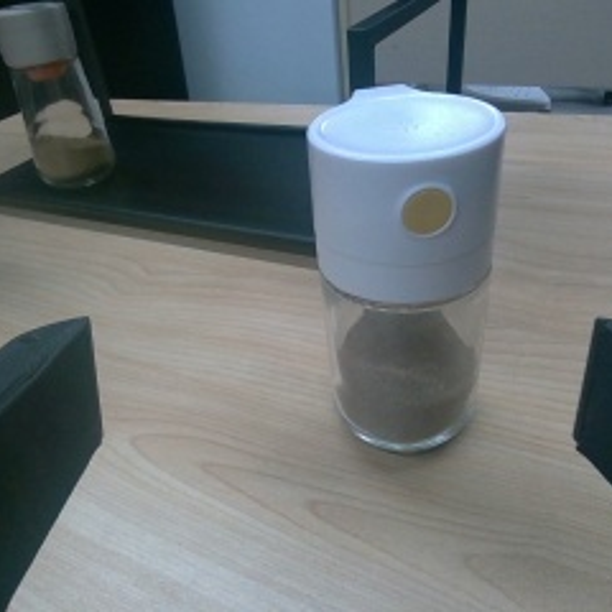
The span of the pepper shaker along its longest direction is 15.1 cm.
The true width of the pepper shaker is 6.3 cm.
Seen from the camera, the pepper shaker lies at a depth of 18.9 cm.
